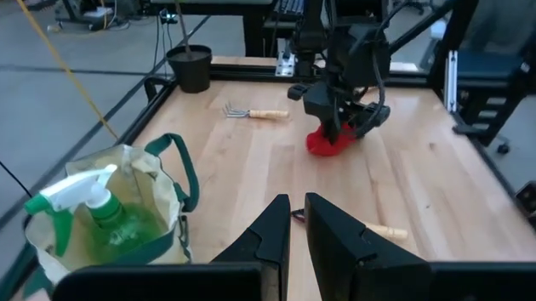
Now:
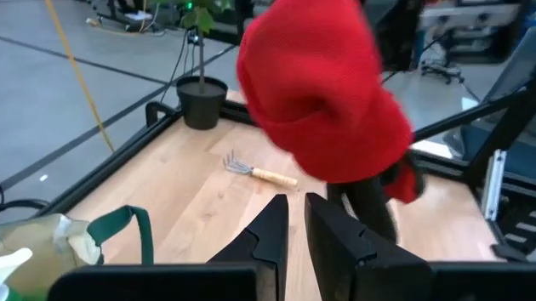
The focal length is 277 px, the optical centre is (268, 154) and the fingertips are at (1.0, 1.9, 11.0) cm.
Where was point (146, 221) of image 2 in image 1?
[183, 145]
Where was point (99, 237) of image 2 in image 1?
[154, 153]
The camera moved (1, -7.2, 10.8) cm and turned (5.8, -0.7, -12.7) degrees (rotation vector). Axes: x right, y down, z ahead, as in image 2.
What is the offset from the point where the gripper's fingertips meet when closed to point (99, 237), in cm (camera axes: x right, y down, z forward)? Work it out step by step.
In image 1: (154, 153)
Lens distortion: small
With the camera's turn undone = (154, 153) rotated by (-5.8, 0.7, 12.7) degrees = (158, 156)
Disparity in y = 156 - 237 = -81 px
Pixels from centre = 156 - 154 = 2 px
Depth = (focal length * move down - pixels from centre * move ahead) / disparity = (277 * (-7.2) - 2 * 10.8) / (-81) = (-1994.4 - 21.6) / (-81) = -2016 / (-81) = 24.9 cm
Right of the camera ~ -15.5 cm
Down from the camera ~ 7.5 cm
Offset = (right, down, depth) - fingertips = (-15.5, 7.5, 24.9) - (1.0, 1.9, 11.0) = (-16.5, 5.6, 13.9) cm
Between the fingers? no
